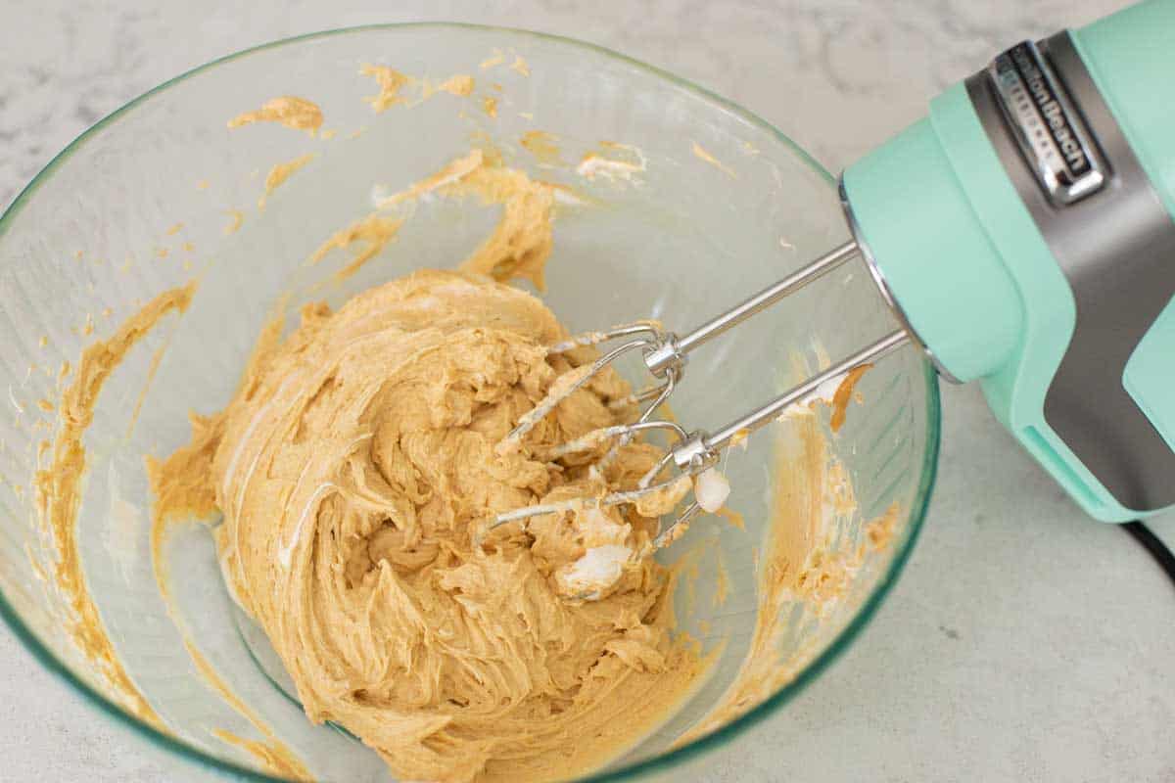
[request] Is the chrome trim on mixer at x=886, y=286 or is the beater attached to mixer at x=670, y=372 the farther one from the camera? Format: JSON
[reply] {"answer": "beater attached to mixer"}
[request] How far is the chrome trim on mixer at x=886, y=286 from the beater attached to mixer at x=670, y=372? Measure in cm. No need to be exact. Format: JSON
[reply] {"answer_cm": 10}
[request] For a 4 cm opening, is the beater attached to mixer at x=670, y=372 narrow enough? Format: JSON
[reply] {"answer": false}
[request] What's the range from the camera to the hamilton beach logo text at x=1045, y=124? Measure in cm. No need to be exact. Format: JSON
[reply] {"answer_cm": 44}
